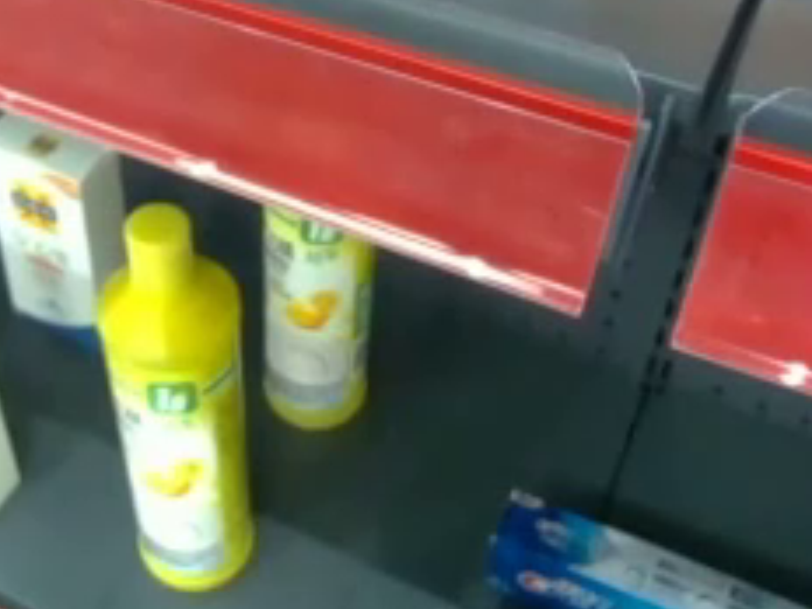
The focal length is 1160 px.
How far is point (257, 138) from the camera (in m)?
0.25
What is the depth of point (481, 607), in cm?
57.8
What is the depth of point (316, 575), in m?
0.59
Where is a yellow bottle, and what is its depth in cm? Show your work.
Pixel: (173, 295)
Edges: (118, 401), (244, 393)
Apparent size = sqrt((244 - 118)^2 + (401 - 393)^2) = 126 px
Real size ≈ 5.3 cm
Distance = focal length * real size / apparent size = 1160 * 5.3 / 126 = 48.8 cm
